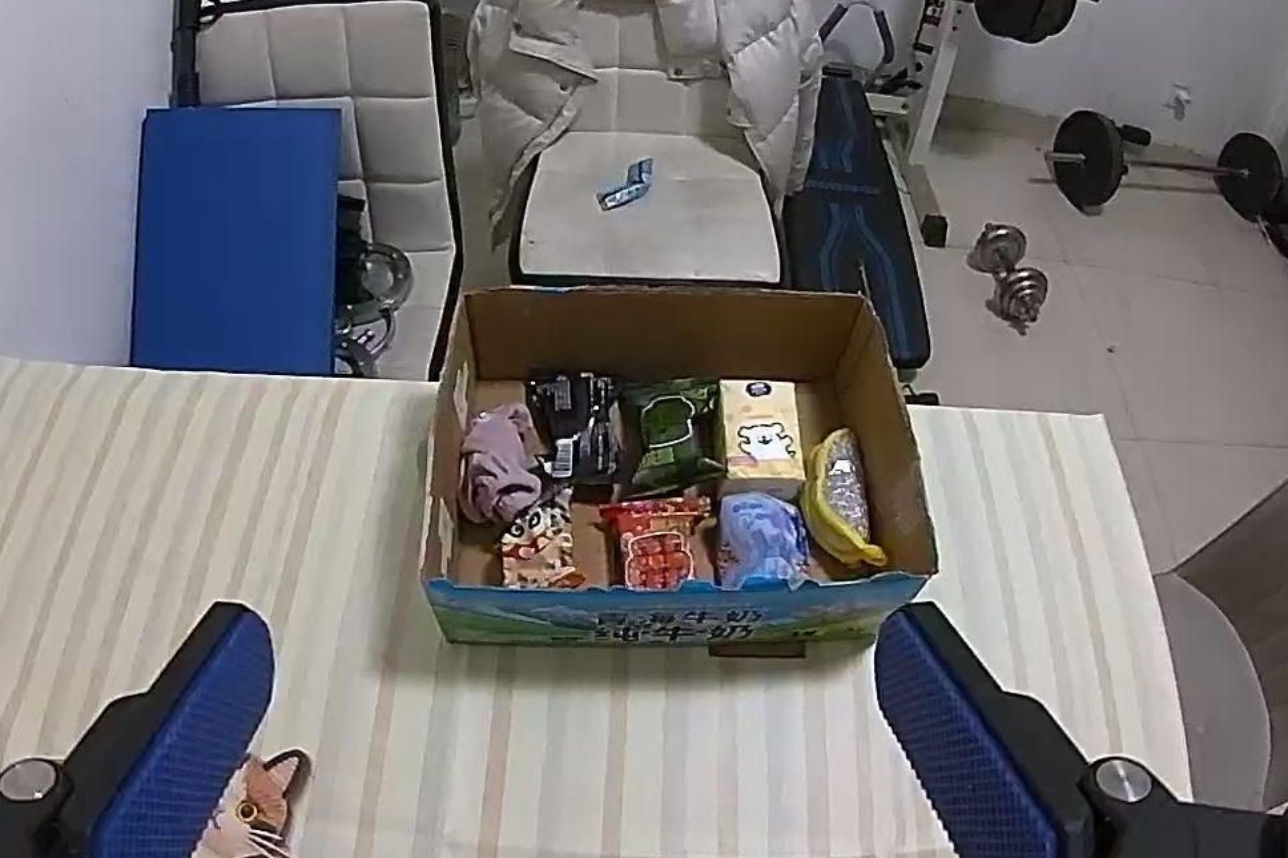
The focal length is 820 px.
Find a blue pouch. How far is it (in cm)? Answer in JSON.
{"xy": [759, 542], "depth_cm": 54.4}
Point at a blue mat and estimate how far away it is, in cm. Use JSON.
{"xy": [240, 236], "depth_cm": 99.8}
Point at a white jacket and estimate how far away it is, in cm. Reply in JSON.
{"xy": [756, 8], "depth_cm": 118.4}
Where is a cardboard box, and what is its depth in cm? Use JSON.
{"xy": [858, 355], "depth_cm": 61.4}
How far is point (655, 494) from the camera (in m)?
0.590
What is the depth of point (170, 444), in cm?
65.1
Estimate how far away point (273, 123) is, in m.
1.002
